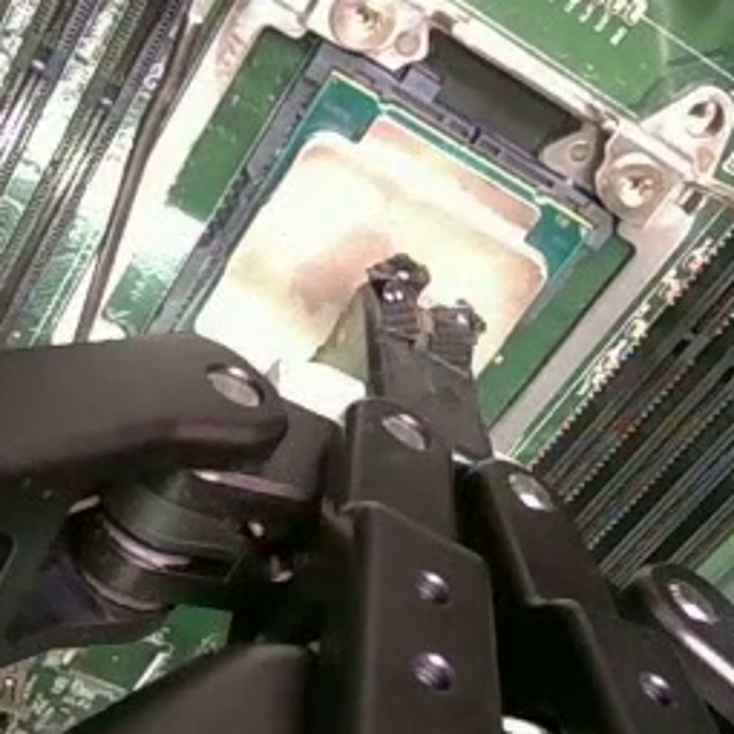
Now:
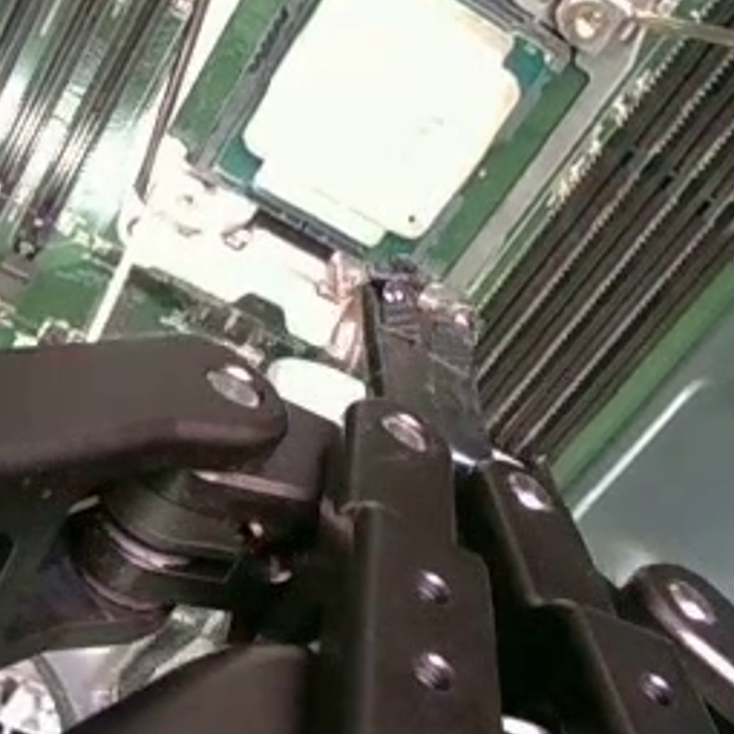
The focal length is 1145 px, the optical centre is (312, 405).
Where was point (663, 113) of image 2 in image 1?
[728, 295]
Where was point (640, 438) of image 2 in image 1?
hidden
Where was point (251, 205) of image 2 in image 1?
hidden
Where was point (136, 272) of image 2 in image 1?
hidden
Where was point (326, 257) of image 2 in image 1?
hidden
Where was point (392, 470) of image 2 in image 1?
on the gripper
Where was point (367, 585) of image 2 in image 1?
on the gripper
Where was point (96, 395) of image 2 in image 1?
on the gripper
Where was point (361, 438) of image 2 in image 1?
on the gripper
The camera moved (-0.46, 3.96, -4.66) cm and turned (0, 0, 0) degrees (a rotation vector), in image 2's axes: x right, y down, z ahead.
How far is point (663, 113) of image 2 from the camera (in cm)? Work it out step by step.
Match in image 1: (728, 295)
Lens distortion: small
Corrected for the turn = (728, 295) rotated by (0, 0, 0) degrees = (728, 295)
Shift in y = 295 - 113 = 182 px
Pixels from centre = 295 - 405 = -110 px
Depth = (focal length * move down - pixels from centre * move ahead) / shift = (1145 * 3.96 - (-110) * (-4.66)) / 182 = (4534.2 - 512.6) / 182 = 4021.6 / 182 = 22.1 cm
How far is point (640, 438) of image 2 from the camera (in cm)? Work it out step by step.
Match in image 1: hidden, so can't triangulate
Estimated depth: about 26.1 cm
